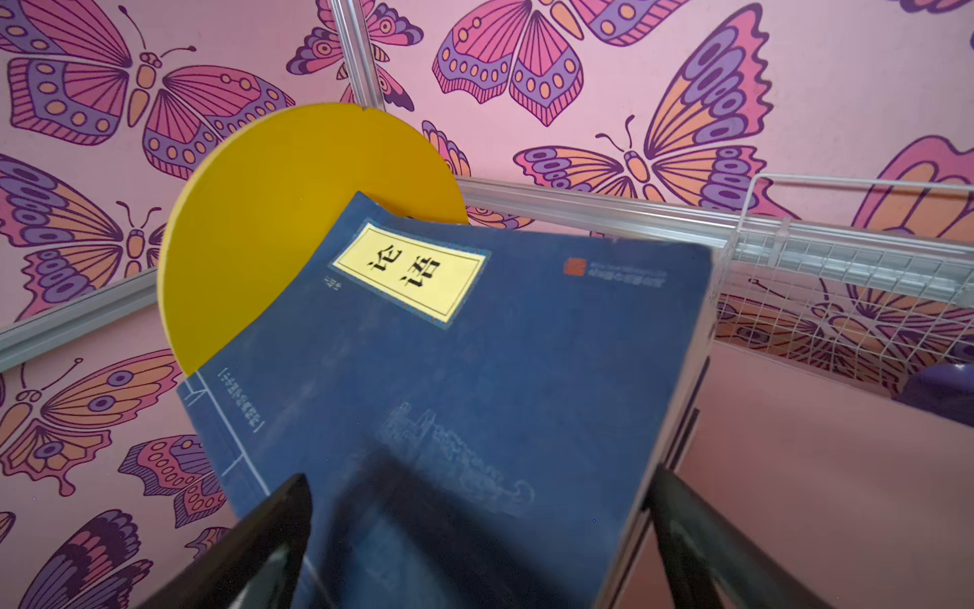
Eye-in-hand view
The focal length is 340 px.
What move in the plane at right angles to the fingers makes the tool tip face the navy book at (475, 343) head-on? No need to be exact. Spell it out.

one millimetre right, eighteen millimetres up

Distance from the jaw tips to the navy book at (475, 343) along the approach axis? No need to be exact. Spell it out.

forty-two millimetres

